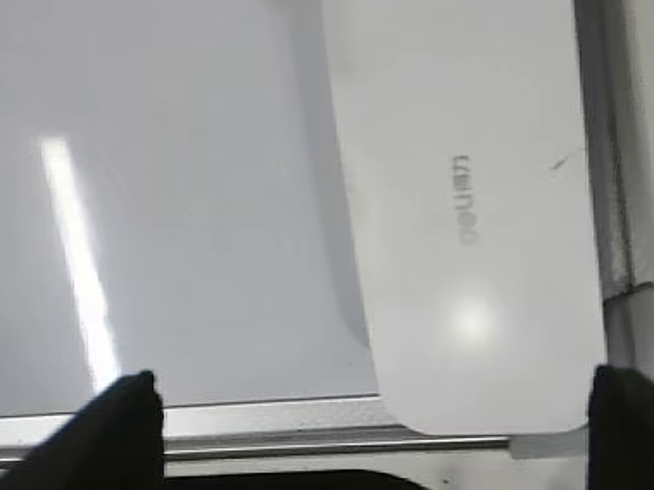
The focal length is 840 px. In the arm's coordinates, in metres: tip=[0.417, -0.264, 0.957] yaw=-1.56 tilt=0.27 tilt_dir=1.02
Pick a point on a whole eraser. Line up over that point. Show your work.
Whole eraser: pixel (461, 176)
Going straight down, the gripper lands at: (454, 240)
Gap right in the image ≈ 0.001 m
Gap up in the image ≈ 0.016 m
Image right, in the arm's axes = (cos(yaw), sin(yaw)) = (cos(-1.56), sin(-1.56)) = (0.011, -1.000)
Image up, in the arm's axes = (-sin(yaw), cos(yaw)) = (1.000, 0.011)
Move = gap right * image right + gap up * image up = 0.001 * (0.011, -1.000) + 0.016 * (1.000, 0.011) = (0.016, -0.001) m
Target = tip + move = (0.417, -0.264) + (0.016, -0.001) = (0.433, -0.265) m
Distance to move = sqrt(0.016^2 + (-0.001)^2) = 0.016 m
Lined up already (within 0.02 m)? 0.016 < 0.02, so yes
